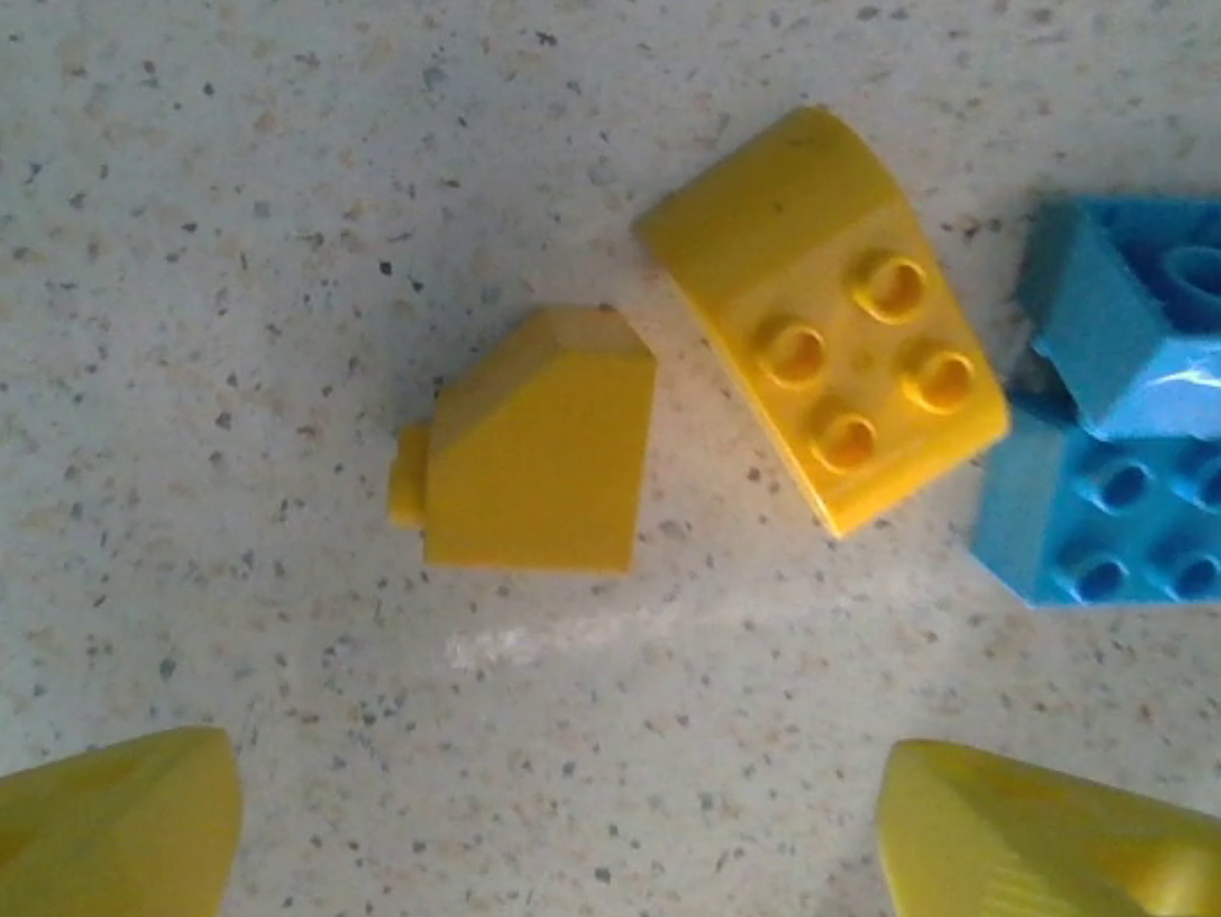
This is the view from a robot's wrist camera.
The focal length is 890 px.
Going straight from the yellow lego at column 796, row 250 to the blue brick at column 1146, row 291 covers 47 mm.
